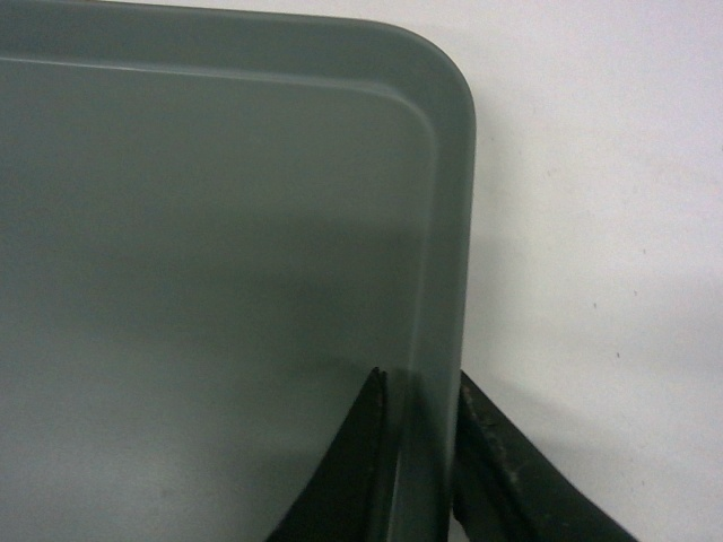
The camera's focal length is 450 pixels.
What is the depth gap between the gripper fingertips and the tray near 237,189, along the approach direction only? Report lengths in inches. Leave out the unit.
1.7
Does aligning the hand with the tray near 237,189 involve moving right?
No
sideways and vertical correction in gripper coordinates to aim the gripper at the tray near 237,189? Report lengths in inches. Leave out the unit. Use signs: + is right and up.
[-1.8, 1.2]
